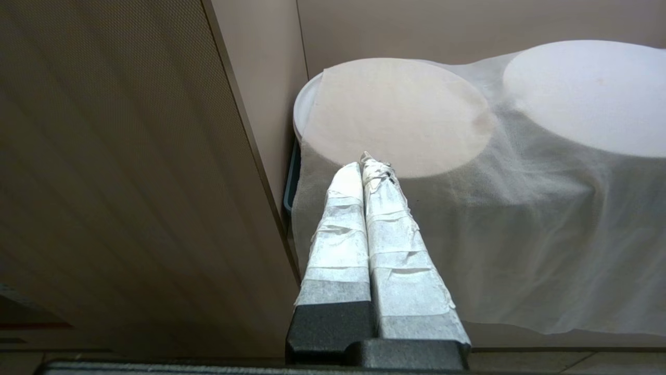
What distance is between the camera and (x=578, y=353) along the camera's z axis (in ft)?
2.102

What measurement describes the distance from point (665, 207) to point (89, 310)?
77.1 cm

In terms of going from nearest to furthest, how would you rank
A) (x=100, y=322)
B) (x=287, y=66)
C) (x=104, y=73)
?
(x=104, y=73) < (x=287, y=66) < (x=100, y=322)

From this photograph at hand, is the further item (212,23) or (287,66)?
(287,66)

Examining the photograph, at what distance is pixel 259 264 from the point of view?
40.9 cm

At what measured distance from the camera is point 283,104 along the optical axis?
0.390 m

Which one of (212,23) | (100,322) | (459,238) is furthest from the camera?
(100,322)

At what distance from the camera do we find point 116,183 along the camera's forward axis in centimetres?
31.0

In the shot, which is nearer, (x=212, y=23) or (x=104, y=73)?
(x=212, y=23)

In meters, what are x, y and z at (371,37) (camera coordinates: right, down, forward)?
(0.064, -0.260, 0.562)

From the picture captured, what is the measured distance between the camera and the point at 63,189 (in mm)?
319

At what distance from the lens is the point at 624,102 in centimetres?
37.5

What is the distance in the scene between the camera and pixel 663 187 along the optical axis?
1.083 ft

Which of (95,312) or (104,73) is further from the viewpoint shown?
(95,312)

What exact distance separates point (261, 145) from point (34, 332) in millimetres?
712

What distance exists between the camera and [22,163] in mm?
295

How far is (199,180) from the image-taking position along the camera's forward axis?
304 millimetres

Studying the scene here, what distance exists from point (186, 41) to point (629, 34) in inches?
27.39

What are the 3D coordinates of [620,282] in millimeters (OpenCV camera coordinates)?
(361, 113, 414)

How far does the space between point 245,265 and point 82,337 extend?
1.653 ft

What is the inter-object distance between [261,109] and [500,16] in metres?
0.463

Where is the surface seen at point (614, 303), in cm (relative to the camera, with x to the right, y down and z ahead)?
(38.2, 15.1, 44.7)

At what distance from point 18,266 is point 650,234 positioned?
0.753m
